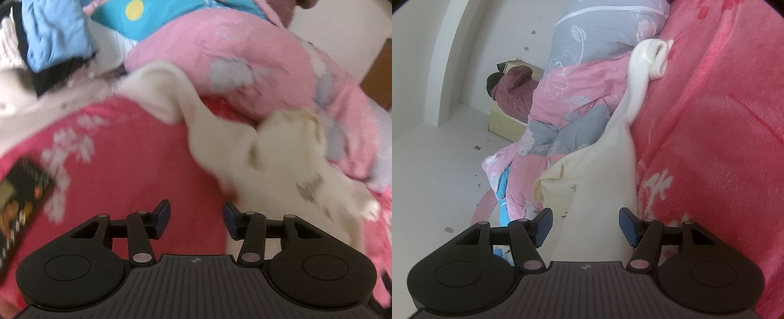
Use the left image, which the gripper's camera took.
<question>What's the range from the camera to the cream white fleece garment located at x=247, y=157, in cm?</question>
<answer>Roughly 24.0 cm.</answer>
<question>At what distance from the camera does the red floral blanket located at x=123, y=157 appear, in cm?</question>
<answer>Estimated at 22.2 cm.</answer>
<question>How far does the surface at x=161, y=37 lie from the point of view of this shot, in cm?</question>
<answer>It's roughly 30.0 cm from the lens.</answer>
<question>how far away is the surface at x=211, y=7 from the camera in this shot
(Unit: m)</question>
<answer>Approximately 0.300 m.</answer>
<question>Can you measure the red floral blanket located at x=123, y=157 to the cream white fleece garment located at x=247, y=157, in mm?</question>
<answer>Somewhere around 164 mm.</answer>
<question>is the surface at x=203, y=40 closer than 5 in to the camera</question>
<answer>nope</answer>
